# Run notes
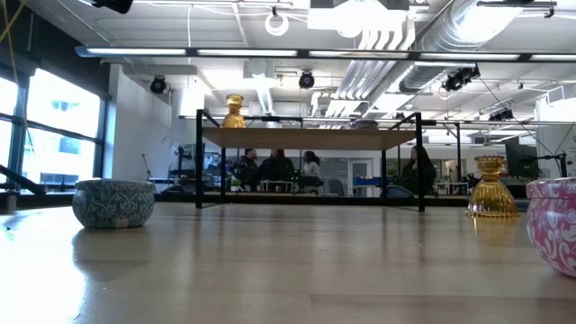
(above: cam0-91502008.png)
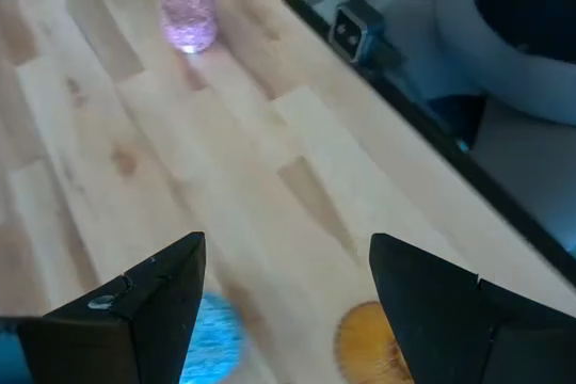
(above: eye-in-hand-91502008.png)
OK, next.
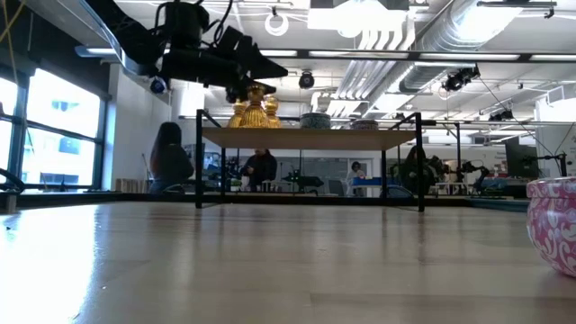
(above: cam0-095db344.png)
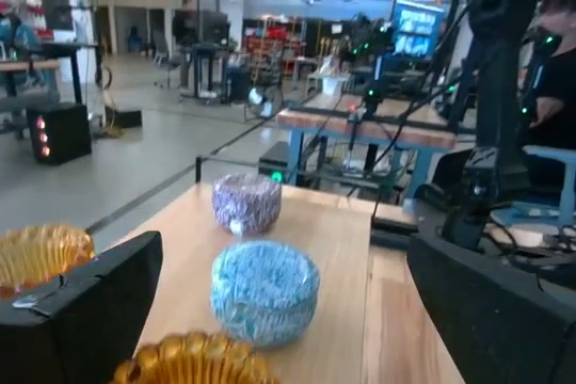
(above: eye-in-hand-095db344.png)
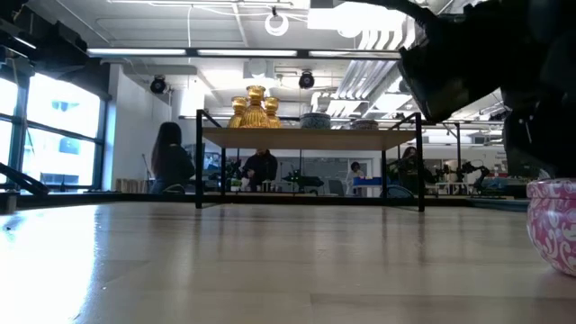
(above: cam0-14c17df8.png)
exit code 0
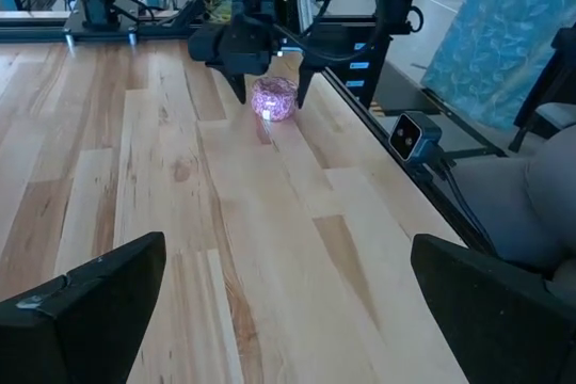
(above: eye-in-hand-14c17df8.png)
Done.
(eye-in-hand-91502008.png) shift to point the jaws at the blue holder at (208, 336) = 5 cm left; 13 cm down.
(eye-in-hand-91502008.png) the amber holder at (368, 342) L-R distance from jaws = 8 cm right.
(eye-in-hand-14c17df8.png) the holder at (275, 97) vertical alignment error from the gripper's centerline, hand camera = 2 cm up.
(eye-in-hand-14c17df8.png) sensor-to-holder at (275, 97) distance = 44 cm.
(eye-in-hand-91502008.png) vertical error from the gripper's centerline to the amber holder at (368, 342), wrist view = 15 cm down.
